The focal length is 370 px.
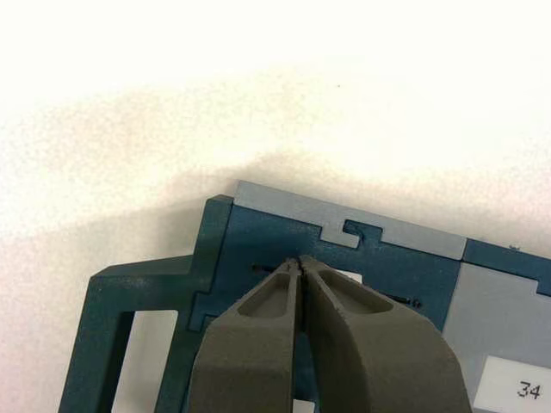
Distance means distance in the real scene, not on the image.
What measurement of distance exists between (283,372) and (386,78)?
210 mm

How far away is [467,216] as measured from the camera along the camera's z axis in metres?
0.246

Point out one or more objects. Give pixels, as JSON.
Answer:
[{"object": "dark track", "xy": [402, 298]}]

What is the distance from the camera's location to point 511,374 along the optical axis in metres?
0.164

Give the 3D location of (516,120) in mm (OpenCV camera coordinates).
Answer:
(159, -56, 244)

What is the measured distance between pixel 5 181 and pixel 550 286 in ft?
0.949

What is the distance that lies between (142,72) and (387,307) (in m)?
0.197

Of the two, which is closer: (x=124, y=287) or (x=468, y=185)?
(x=124, y=287)

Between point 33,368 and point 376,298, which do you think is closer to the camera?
point 376,298

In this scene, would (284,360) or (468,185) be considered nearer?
(284,360)

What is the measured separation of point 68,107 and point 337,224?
0.571ft

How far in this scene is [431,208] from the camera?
244mm

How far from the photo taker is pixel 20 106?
0.706 ft

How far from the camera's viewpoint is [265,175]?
0.761 feet

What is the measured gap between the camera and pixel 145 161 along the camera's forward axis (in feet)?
0.736

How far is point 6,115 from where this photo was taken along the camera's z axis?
21.5 cm

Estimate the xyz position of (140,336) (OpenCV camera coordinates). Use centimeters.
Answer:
(-8.4, 8.2, 23.1)

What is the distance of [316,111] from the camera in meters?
0.232
